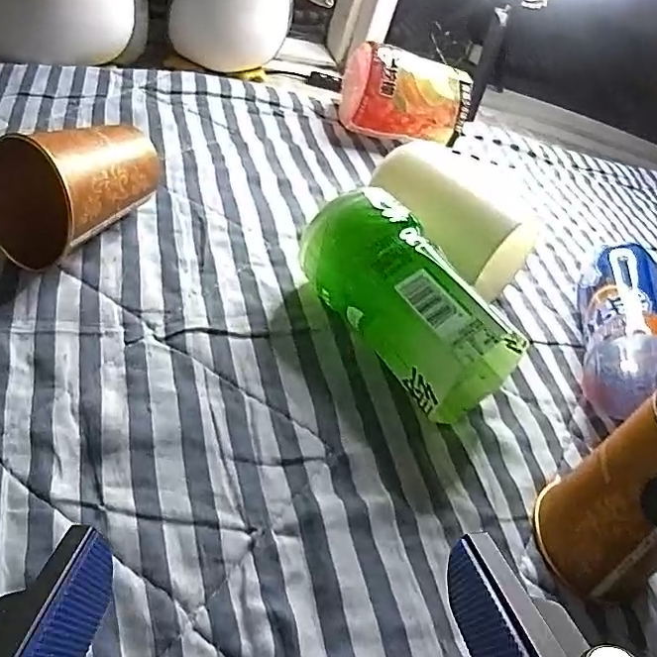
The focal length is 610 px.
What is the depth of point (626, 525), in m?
0.222
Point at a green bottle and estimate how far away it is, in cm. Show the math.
Pixel: (368, 259)
Edge pixels: (364, 339), (448, 262)
Size in the image = sqrt((448 - 364)**2 + (339 - 262)**2) = 114 px
Actual size ~ 5.6 cm
Depth = focal length * actual size / size in the image = 610 * 5.6 / 114 = 30.0 cm
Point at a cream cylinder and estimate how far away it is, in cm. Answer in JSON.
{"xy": [462, 200], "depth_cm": 33.9}
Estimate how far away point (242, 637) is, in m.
0.205
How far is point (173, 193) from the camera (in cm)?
38.4
